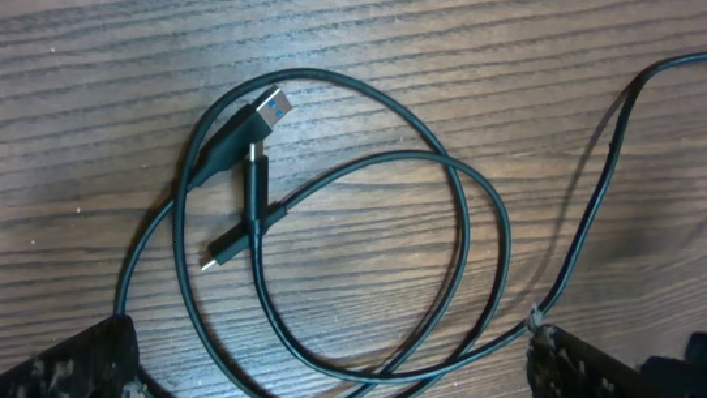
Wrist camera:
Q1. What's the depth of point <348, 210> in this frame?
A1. 7.6 inches

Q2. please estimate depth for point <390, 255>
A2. 8.0 inches

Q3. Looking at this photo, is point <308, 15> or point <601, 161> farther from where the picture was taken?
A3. Point <601, 161>

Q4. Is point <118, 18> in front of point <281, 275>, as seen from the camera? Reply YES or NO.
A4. YES

